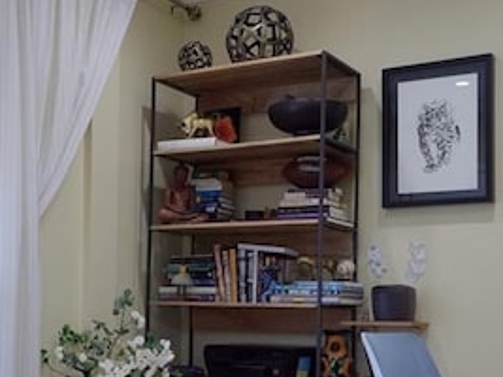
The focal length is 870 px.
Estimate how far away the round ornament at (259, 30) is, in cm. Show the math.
Endpoints: (225, 35), (294, 35)
Physical size ≈ 30.5 cm
Size in pixels = 294 - 225 = 69 px
Depth = focal length · physical size / size in pixels = 870 · 30.5 / 69 = 384.6 cm
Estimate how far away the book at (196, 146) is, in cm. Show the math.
Endpoints: (156, 147), (228, 143)
Physical size ≈ 32.3 cm
Size in pixels = √((228 - 156)² + (147 - 143)²) = 72 px
Depth = focal length · physical size / size in pixels = 870 · 32.3 / 72 = 390.3 cm
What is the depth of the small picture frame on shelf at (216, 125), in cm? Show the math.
Endpoints: (199, 114), (241, 114)
Physical size ≈ 19.5 cm
Size in pixels = 241 - 199 = 42 px
Depth = focal length · physical size / size in pixels = 870 · 19.5 / 42 = 403.9 cm
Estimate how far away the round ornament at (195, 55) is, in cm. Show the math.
Endpoints: (177, 56), (213, 56)
Physical size ≈ 16.8 cm
Size in pixels = 213 - 177 = 36 px
Depth = focal length · physical size / size in pixels = 870 · 16.8 / 36 = 406.0 cm
